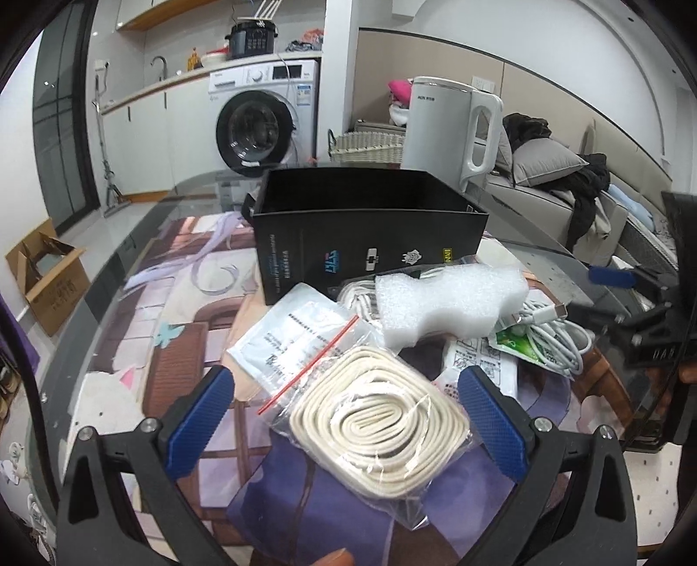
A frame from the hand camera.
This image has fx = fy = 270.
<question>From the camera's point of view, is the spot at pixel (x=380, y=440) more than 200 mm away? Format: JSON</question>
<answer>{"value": false}</answer>
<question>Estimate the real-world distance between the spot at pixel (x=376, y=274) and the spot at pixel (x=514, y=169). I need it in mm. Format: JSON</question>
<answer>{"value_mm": 1370}</answer>
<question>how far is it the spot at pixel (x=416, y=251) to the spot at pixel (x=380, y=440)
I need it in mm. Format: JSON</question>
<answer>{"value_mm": 141}</answer>
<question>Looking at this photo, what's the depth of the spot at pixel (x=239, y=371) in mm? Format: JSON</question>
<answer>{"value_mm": 152}</answer>
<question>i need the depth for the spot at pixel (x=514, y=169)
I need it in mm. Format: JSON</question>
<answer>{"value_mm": 1092}</answer>
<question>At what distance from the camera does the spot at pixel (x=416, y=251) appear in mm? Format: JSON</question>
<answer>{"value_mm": 201}</answer>
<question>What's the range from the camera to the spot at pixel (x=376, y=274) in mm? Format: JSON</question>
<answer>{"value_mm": 205}</answer>
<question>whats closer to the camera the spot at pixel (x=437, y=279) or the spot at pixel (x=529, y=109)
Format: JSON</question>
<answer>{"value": "spot at pixel (x=437, y=279)"}</answer>
